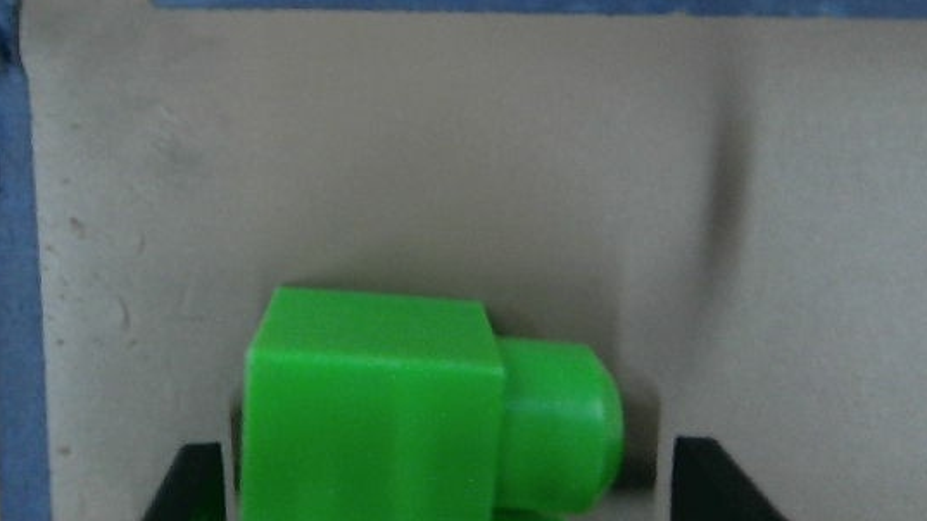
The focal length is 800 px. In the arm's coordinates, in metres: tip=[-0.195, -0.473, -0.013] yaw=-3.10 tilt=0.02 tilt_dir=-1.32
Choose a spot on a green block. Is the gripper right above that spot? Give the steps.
Green block: pixel (387, 404)
Going straight down, the gripper lands at: (444, 464)
Error right in the picture ≈ -0.011 m
Error up in the picture ≈ 0.029 m
Picture right, in the arm's axes = (cos(yaw), sin(yaw)) = (cos(-3.10), sin(-3.10)) = (-0.999, -0.042)
Picture up, in the arm's axes = (-sin(yaw), cos(yaw)) = (0.042, -0.999)
Move = error right * picture right + error up * picture up = -0.011 * (-0.999, -0.042) + 0.029 * (0.042, -0.999) = (0.012, -0.029) m
Target = tip + move = (-0.195, -0.473) + (0.012, -0.029) = (-0.183, -0.502) m
Length of the move = sqrt(0.012^2 + (-0.029)^2) = 0.031 m
Lined up (within 0.02 m)? 0.031 >= 0.02, so no
